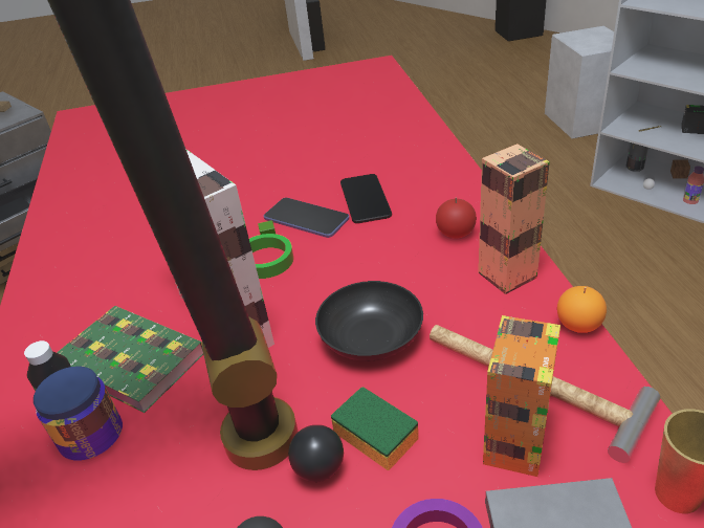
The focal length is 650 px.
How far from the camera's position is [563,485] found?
2.393 ft

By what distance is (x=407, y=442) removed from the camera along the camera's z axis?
804mm

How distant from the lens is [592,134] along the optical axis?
2.673 metres

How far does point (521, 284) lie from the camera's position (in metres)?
1.032

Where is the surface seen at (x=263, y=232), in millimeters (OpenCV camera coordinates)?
(-158, -58, 1180)

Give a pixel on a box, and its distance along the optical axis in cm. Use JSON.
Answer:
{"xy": [519, 394], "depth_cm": 69.1}

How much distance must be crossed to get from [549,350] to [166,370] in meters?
0.535

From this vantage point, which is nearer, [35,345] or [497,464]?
[497,464]

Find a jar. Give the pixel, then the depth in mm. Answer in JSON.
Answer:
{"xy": [78, 413], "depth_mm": 809}

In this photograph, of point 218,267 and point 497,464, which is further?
point 497,464

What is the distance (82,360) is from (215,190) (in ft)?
1.182

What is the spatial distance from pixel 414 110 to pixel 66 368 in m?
1.010

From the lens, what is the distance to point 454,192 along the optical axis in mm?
1268

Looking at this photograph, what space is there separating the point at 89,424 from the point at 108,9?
21.00 inches

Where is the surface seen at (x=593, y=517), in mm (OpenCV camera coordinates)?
(263, 275, 697)

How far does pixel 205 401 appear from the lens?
0.914m

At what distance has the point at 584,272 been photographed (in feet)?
6.596

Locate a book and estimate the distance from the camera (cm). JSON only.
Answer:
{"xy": [133, 356], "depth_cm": 96.3}

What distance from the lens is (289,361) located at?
95.7 centimetres

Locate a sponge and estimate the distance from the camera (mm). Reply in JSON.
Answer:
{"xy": [375, 427], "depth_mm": 807}

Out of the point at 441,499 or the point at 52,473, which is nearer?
the point at 441,499
